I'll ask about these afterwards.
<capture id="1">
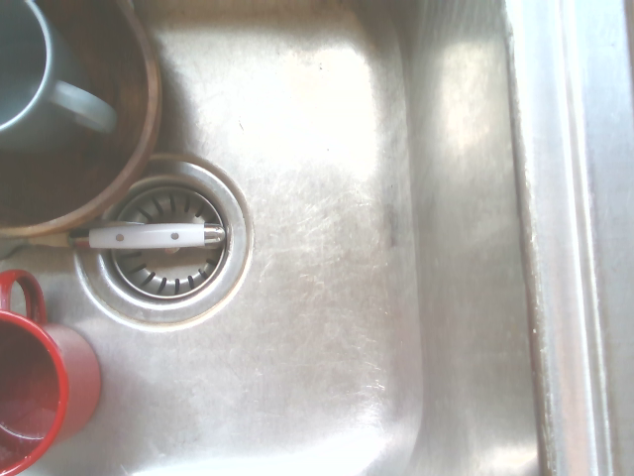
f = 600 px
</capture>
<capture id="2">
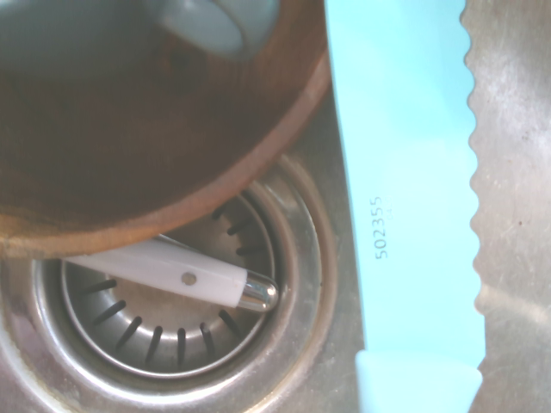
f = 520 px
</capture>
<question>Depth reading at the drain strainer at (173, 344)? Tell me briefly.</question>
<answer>Close to 195 millimeters.</answer>
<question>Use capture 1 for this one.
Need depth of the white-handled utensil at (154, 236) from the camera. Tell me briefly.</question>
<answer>Depth: 392 millimeters.</answer>
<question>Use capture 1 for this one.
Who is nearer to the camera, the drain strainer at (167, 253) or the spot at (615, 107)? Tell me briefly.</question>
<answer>The spot at (615, 107) is the nearer one.</answer>
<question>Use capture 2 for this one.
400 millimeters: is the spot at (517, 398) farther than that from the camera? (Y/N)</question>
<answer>N</answer>
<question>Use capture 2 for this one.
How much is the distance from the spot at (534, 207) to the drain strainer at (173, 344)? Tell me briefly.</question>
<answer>My estimate is 141 millimeters.</answer>
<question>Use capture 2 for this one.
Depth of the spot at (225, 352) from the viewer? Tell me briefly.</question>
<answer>Close to 196 millimeters.</answer>
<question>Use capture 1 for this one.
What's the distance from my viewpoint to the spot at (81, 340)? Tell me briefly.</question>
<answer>386 millimeters from the camera.</answer>
